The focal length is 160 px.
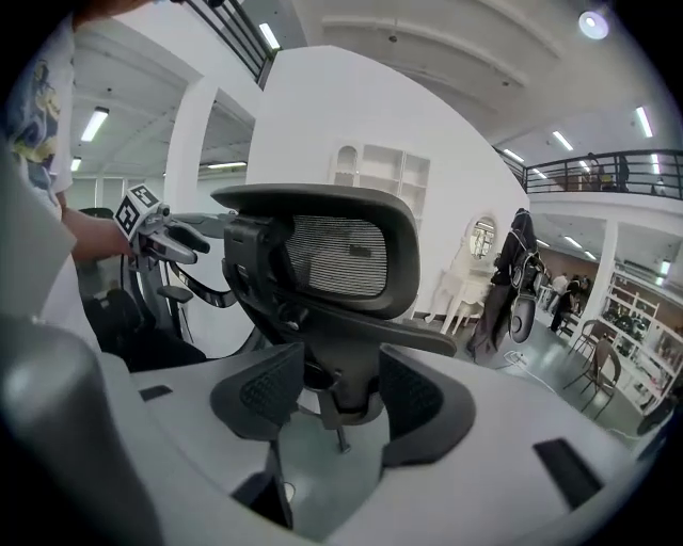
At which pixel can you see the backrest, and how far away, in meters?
(319,251), 0.179 meters

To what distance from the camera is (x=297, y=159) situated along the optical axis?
1.58 metres

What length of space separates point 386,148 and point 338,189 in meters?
1.73

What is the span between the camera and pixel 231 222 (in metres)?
0.15

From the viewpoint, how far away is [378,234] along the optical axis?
0.16 meters

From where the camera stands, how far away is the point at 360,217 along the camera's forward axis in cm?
14.1

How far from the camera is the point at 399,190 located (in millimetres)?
1432

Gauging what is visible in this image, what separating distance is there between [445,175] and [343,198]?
82.01 inches

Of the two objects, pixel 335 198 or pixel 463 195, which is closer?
pixel 335 198

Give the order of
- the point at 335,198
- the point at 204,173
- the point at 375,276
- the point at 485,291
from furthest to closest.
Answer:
the point at 204,173, the point at 485,291, the point at 375,276, the point at 335,198

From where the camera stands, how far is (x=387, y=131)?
138.0 centimetres

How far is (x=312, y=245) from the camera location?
177 millimetres

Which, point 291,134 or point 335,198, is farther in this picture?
point 291,134

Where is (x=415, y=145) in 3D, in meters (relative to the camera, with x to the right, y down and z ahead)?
(0.810, -1.366, 1.409)

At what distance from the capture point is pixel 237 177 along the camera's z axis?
332.8cm

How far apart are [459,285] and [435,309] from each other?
0.62 m

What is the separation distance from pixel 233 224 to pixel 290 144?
6.690 ft

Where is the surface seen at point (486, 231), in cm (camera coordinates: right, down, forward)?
(189.6, -50.5, 166.5)
